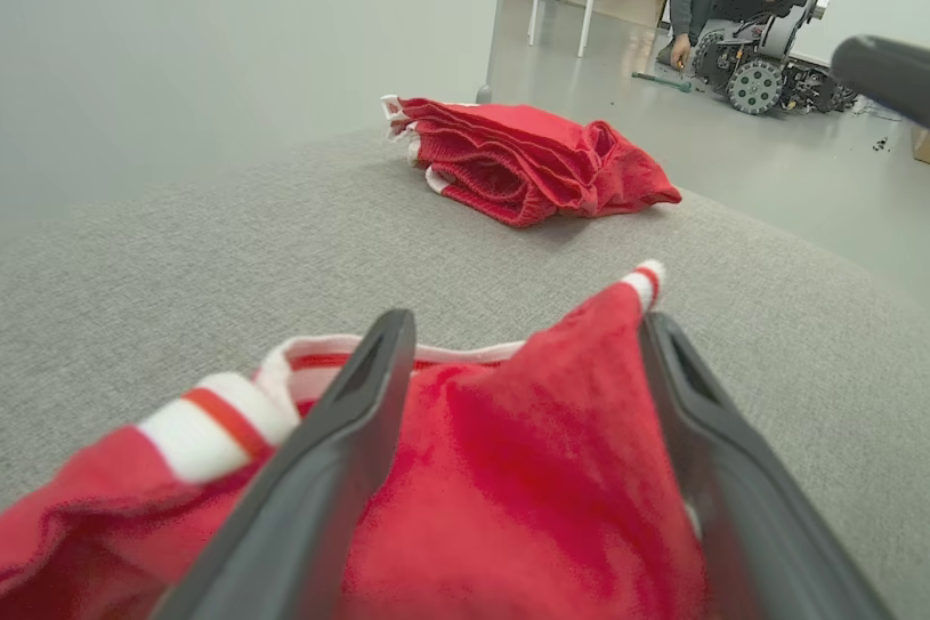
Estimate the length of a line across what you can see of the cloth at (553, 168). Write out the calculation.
Real size ≈ 17.0 cm
Opposite edges: (413, 158), (665, 177)
Size in pixels = √((665 − 413)² + (177 − 158)²) = 253 px
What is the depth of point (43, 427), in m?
0.172
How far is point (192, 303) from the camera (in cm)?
23.6
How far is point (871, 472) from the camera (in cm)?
23.4
